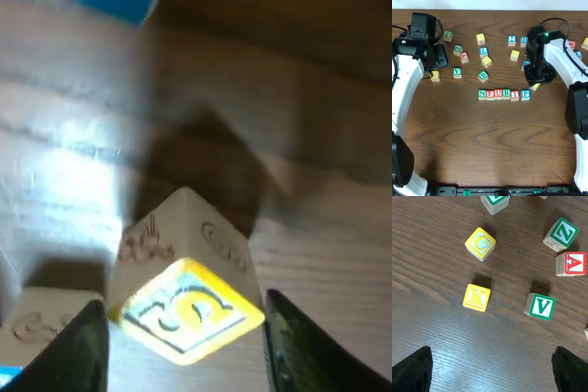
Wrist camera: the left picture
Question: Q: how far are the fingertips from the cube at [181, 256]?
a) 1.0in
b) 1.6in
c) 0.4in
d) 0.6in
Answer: a) 1.0in

